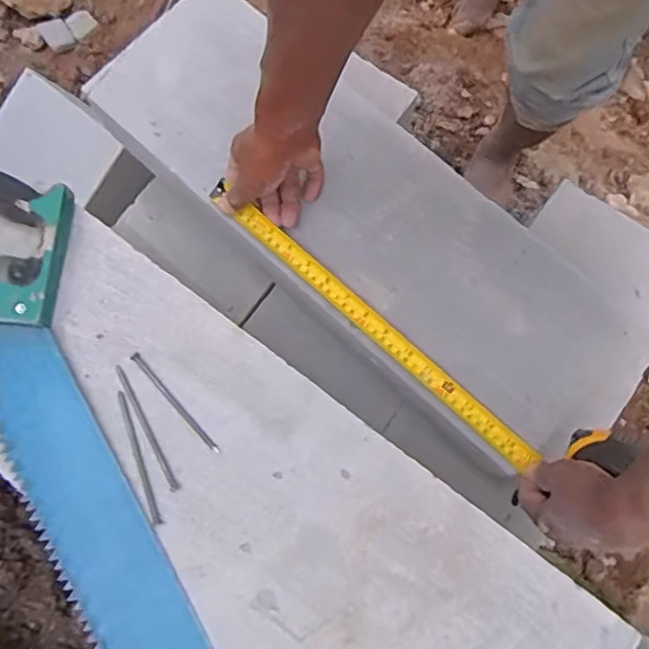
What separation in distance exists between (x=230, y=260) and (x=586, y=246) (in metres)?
0.422

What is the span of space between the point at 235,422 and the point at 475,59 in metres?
0.913

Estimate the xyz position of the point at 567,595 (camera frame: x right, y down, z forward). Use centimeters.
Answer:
(17.6, 19.7, 42.5)

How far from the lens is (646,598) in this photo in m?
0.811

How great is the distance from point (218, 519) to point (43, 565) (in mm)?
399

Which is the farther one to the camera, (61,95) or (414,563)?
(61,95)

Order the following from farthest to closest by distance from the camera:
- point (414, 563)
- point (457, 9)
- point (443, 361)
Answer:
1. point (457, 9)
2. point (443, 361)
3. point (414, 563)

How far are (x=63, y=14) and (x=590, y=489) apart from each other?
4.169 feet

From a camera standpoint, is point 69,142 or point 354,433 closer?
point 354,433

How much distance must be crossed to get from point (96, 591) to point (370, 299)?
33.9 cm

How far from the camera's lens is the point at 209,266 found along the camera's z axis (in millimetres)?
701

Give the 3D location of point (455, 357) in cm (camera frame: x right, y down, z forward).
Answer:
(12.8, 3.2, 57.1)

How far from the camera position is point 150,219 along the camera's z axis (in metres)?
0.711

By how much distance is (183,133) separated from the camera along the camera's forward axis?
2.035ft

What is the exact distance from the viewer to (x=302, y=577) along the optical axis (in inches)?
17.10

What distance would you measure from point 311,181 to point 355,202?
4.9 cm

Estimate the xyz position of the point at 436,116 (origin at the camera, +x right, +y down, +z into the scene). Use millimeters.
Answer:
(199, -372, 1048)

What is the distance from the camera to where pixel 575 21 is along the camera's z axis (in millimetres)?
554

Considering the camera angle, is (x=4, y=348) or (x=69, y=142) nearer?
(x=4, y=348)

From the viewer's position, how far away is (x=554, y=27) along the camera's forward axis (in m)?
0.572

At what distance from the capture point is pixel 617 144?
108.6 cm

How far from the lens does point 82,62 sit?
111.1 cm

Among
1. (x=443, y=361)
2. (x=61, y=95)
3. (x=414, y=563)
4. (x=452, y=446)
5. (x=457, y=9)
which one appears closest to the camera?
(x=414, y=563)
